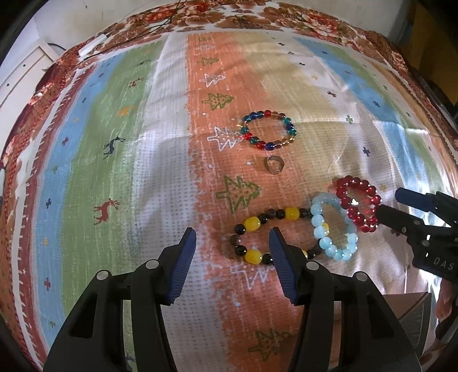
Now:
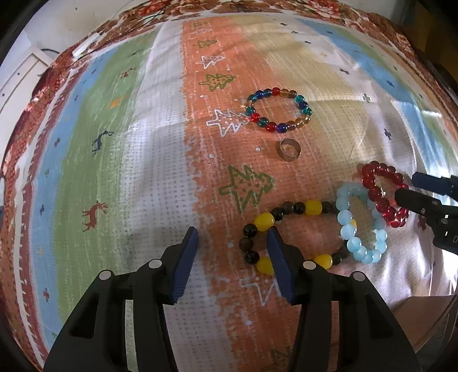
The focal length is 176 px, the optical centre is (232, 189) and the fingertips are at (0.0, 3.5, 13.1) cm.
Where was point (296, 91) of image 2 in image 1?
[284, 114]
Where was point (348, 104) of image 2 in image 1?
[330, 126]
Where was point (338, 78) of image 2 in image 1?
[324, 101]
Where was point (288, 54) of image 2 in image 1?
[282, 76]
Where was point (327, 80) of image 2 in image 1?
[314, 103]
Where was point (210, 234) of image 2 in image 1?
[207, 228]
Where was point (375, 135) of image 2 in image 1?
[353, 153]
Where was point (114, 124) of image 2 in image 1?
[125, 132]
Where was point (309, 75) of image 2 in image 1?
[298, 98]
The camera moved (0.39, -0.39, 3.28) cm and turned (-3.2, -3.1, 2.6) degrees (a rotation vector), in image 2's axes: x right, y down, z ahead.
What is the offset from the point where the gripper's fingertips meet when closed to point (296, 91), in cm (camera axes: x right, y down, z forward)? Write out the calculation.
Same point in image 1: (284, 114)
Lens distortion: too large to triangulate
Depth by eye ~ 16.2 cm
Right of the camera ~ 7.0 cm
Down from the camera ~ -10.6 cm
Offset = (right, down, depth) - fingertips = (7.0, -10.6, 16.2) - (0.0, 3.5, 13.1) = (7.0, -14.1, 3.1) cm
Between the fingers? no
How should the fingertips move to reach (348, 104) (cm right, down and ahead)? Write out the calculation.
Same point in image 1: (330, 126)
Lens distortion: too large to triangulate
Depth by eye ~ 15.9 cm
Right of the camera ~ 14.0 cm
Down from the camera ~ -10.1 cm
Offset = (right, down, depth) - fingertips = (14.0, -10.1, 15.9) - (0.0, 3.5, 13.1) = (14.0, -13.6, 2.8) cm
Between the fingers? no
